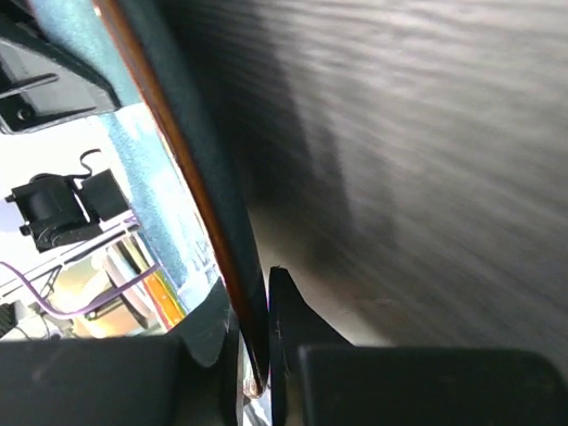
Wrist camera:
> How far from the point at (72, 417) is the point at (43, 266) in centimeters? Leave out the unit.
91.2
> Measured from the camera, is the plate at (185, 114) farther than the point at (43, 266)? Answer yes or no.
No
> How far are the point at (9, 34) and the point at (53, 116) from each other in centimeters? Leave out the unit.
4.9
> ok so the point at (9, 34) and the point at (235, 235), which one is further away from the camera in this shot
point at (9, 34)
